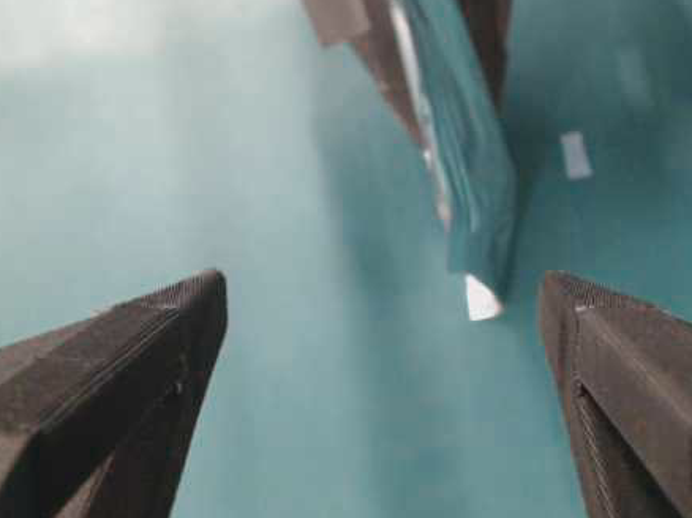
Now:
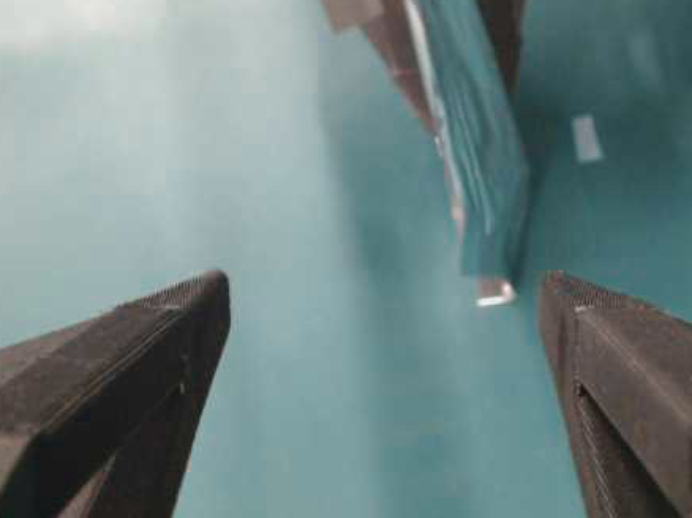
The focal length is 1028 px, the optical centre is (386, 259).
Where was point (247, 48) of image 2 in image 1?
[240, 66]
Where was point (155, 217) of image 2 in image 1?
[150, 233]
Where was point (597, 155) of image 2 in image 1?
[586, 171]
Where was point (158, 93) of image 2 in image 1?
[153, 112]
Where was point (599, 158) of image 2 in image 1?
[588, 174]
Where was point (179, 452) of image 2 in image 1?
on the gripper
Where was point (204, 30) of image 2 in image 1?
[198, 50]
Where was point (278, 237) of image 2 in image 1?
[272, 252]
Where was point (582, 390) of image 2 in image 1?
on the gripper
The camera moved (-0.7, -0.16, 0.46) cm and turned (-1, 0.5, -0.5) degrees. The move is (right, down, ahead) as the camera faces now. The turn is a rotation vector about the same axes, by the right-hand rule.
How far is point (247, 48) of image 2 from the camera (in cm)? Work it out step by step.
In image 1: (240, 66)
Lens distortion: small
With the camera's turn undone = (240, 66) rotated by (1, -0.5, 0.5) degrees = (232, 46)
Parallax in x = 232 - 247 = -15 px
Pixels from centre = 232 - 386 = -154 px
Depth = (focal length * move right - pixels from centre * move ahead) / parallax = (1028 * (-0.7) - (-154) * 0.46) / (-15) = (-719.6 - (-70.84)) / (-15) = -648.76 / (-15) = 43.3 cm
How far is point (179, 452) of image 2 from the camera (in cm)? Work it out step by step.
In image 1: it moves with the camera, so can't triangulate
Estimated depth: about 13.4 cm
